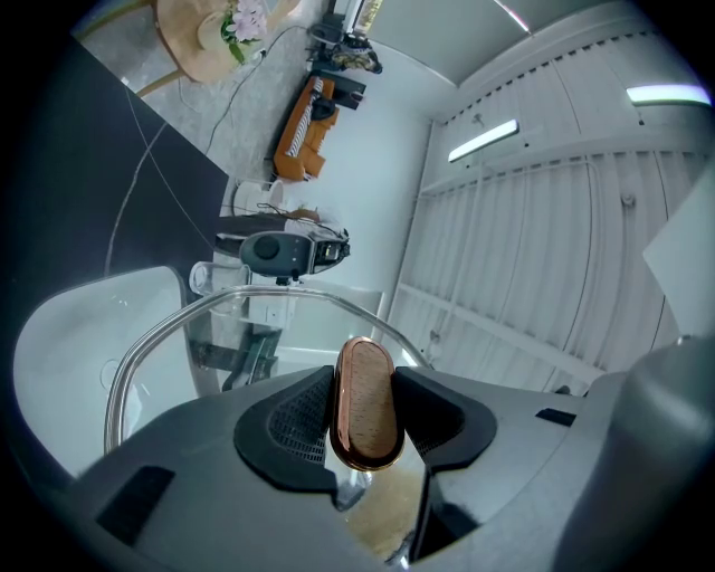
Comparing how far pixel (353, 253) and pixel (492, 314) are from the camera, the farther is pixel (353, 253).
The actual distance between pixel (318, 323) and pixel (353, 253) is close to 1.55 m.
Checking pixel (345, 136) against pixel (496, 169), the farther from the camera turns out to be pixel (345, 136).
From the lens, pixel (318, 323) is about 3.30 m away.
The range from the camera to pixel (474, 144) is 1.59 m.
The camera depth at pixel (268, 200) is 1.49 m.
